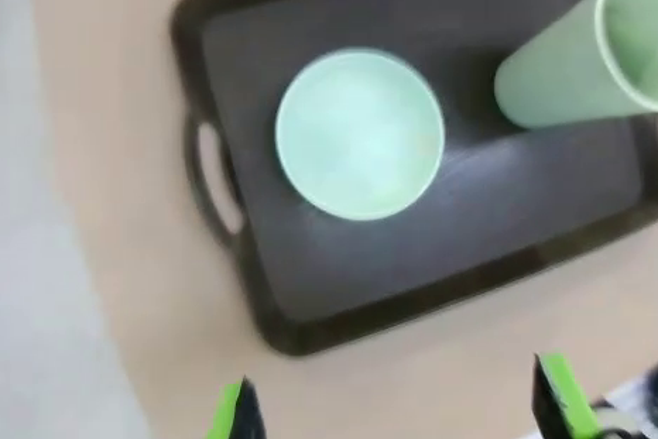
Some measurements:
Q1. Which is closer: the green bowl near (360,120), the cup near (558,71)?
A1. the cup

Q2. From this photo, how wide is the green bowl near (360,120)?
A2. approx. 12.0 cm

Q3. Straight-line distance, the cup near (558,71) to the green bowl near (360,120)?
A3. approx. 14.9 cm

